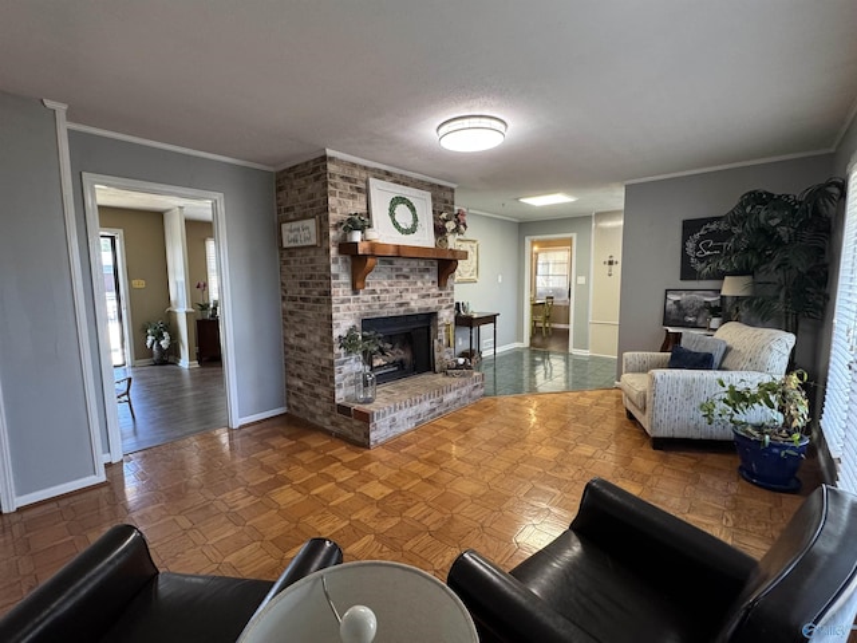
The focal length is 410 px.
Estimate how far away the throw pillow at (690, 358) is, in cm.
322.9
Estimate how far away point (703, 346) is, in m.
3.35
